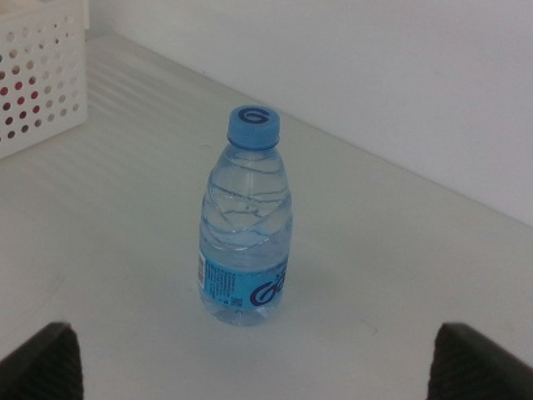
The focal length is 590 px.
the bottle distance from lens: 36.9 centimetres
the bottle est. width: 5.9 centimetres
